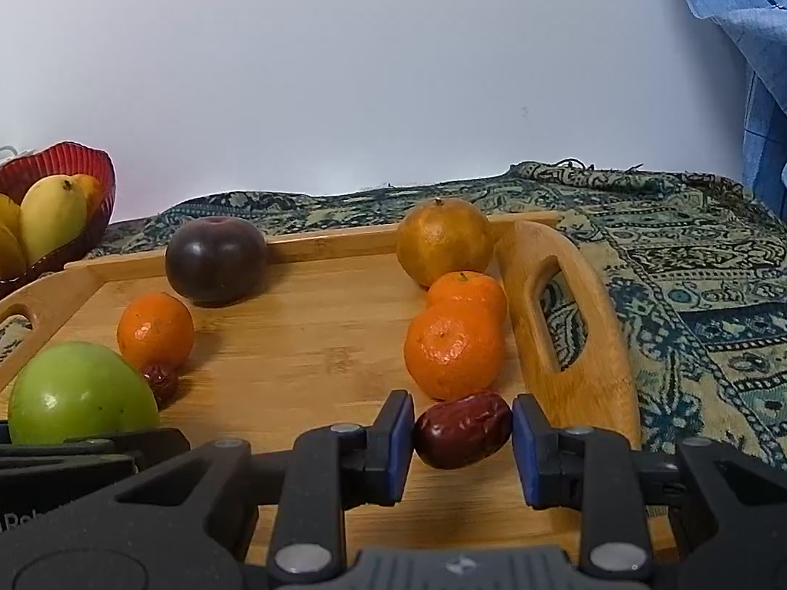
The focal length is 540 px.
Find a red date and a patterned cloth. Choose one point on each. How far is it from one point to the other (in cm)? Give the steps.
Red date: pixel (464, 429), depth ≈ 13.3 cm
Patterned cloth: pixel (760, 319), depth ≈ 26.5 cm
Difference across the image ≈ 16.3 cm
Depth difference = 26.5 - 13.3 = 13.2 cm
Distance = √(difference across the image² + depth difference²) = √(16.3² + 13.2²) = 21.0 cm
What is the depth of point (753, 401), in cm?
20.6
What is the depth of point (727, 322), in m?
0.263
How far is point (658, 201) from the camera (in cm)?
46.4
